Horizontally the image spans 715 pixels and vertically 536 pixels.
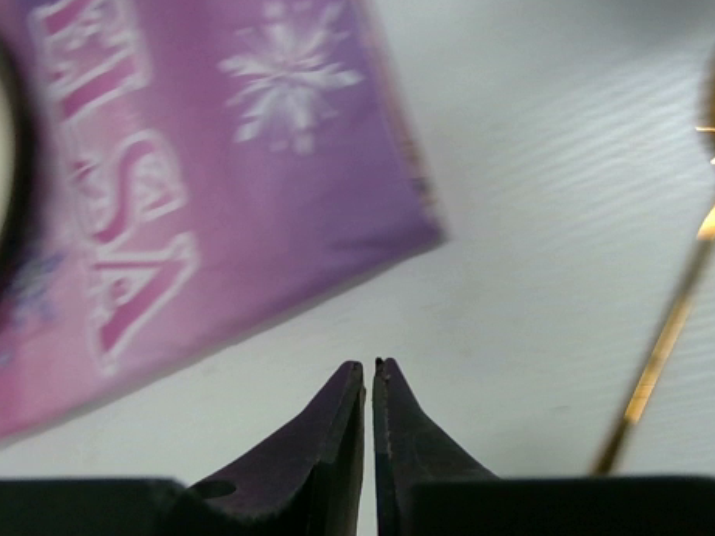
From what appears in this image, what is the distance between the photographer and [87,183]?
13.78 inches

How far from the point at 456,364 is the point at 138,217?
7.34 inches

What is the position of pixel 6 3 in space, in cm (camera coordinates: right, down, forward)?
(-22.1, -16.6, 40.2)

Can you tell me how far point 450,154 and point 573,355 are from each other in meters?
0.093

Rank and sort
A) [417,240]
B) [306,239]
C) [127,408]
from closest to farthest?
[417,240] < [306,239] < [127,408]

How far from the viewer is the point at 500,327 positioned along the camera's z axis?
0.769 feet

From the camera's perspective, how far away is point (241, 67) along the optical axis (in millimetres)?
302

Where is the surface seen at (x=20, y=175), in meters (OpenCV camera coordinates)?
(-0.194, -0.053, 0.365)

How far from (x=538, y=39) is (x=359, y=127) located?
80mm

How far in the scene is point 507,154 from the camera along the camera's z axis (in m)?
0.238

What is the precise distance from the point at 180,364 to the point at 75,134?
15.1 centimetres

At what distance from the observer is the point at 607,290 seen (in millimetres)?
216

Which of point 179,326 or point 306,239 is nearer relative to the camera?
point 306,239

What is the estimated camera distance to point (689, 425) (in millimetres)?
199

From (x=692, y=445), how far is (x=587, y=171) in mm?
103

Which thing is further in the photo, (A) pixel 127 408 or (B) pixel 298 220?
(A) pixel 127 408

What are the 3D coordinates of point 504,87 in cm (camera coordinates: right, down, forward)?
(5.8, -7.1, 24.1)

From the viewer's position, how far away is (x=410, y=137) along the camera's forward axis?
0.834 feet

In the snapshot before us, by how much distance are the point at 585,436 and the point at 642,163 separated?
0.328ft

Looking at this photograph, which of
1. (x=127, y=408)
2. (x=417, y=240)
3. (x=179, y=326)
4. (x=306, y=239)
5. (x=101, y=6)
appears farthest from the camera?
(x=101, y=6)

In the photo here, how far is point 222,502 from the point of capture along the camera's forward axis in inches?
2.66

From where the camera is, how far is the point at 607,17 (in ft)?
0.734

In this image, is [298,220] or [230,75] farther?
[230,75]
